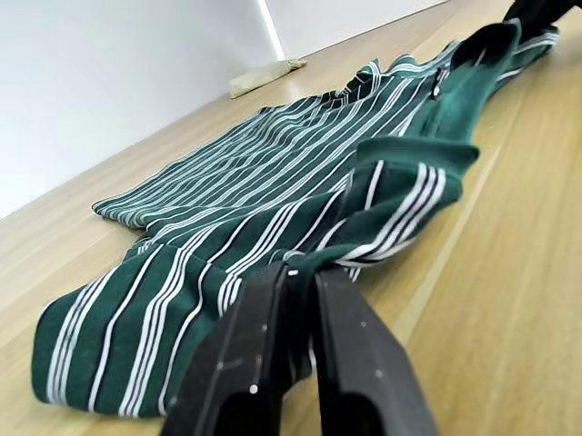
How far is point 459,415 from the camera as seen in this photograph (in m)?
0.082

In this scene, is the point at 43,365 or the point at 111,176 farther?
the point at 111,176

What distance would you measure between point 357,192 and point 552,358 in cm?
8.8

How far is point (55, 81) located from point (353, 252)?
2.447ft

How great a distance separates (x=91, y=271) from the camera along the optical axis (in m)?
0.229

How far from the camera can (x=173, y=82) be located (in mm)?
733

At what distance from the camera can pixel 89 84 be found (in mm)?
596

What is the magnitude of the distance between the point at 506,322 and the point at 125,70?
2.740 ft

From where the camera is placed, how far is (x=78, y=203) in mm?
425

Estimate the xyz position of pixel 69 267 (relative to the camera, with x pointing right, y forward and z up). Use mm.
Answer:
(-203, 248, -28)

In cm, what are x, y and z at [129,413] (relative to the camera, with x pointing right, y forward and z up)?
(-6.7, 11.2, -7.2)

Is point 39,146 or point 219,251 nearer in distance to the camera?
point 219,251

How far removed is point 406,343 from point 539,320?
0.147ft

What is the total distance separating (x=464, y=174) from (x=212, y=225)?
0.482 feet

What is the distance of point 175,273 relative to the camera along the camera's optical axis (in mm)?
146

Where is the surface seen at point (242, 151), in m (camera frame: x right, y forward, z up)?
(-0.068, 0.356, 0.110)

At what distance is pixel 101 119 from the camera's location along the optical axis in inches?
24.56

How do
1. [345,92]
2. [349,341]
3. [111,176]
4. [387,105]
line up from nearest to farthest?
[349,341]
[387,105]
[345,92]
[111,176]

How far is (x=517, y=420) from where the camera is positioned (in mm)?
77

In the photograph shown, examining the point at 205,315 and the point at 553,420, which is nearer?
the point at 553,420

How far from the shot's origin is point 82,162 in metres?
0.608

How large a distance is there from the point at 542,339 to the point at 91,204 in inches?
19.16

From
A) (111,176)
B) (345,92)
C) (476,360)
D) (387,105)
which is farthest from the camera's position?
(111,176)
